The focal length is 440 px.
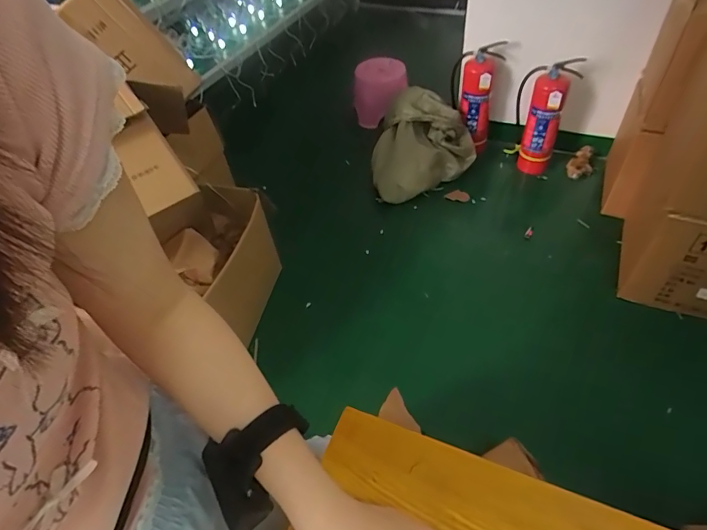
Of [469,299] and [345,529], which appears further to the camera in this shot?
[469,299]

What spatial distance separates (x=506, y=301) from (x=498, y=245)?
0.241 m

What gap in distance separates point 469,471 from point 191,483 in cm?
24.0

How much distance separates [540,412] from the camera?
4.571 ft

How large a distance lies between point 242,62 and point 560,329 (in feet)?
6.395

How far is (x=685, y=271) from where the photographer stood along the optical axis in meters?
1.231

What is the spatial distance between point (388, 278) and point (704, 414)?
1.044 m

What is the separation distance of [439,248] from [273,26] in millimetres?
1576

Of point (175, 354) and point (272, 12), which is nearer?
point (175, 354)

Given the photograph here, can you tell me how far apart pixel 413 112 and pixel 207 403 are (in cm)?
166.5

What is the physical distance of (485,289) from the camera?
1549 millimetres

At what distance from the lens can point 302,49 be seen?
2347 mm

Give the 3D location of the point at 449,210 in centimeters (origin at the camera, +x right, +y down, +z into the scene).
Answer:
(39.0, -22.0, 175.5)

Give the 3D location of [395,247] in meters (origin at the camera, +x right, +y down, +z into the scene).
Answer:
(0.164, -0.067, 1.661)

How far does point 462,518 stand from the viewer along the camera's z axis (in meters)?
0.377

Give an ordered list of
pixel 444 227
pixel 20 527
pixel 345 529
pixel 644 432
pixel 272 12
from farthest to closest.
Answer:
pixel 272 12
pixel 444 227
pixel 644 432
pixel 345 529
pixel 20 527

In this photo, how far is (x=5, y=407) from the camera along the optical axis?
184 mm

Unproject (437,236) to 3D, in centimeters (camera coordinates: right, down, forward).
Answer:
(32.1, -10.7, 165.9)

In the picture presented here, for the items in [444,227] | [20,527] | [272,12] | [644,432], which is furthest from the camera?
[272,12]

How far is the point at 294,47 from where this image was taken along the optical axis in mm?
2376

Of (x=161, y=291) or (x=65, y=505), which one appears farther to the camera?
(x=161, y=291)

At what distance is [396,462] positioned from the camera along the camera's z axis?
41.2cm

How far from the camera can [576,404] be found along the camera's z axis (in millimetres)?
1377
